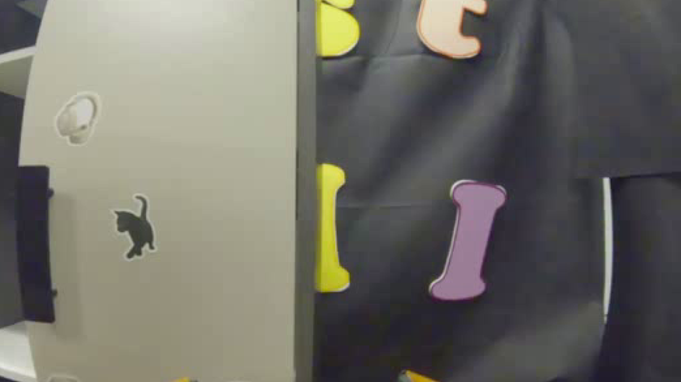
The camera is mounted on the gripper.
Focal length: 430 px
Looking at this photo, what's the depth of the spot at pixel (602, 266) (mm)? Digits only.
796

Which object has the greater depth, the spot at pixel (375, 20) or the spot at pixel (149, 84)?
spot at pixel (375, 20)

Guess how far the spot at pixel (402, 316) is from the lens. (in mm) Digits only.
819

